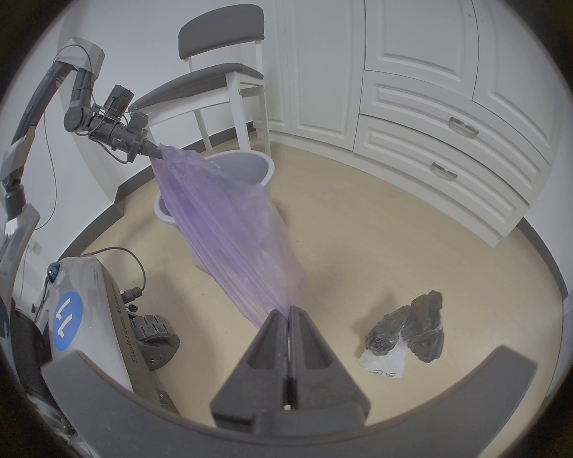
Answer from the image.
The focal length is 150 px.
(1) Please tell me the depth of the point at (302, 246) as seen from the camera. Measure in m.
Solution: around 0.43 m
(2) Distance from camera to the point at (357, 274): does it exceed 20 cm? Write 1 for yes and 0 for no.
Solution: 1
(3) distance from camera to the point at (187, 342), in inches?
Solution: around 11 in
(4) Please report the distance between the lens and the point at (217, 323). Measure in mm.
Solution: around 303 mm
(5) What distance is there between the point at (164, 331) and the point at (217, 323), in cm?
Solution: around 12 cm
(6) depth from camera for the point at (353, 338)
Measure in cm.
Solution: around 27 cm
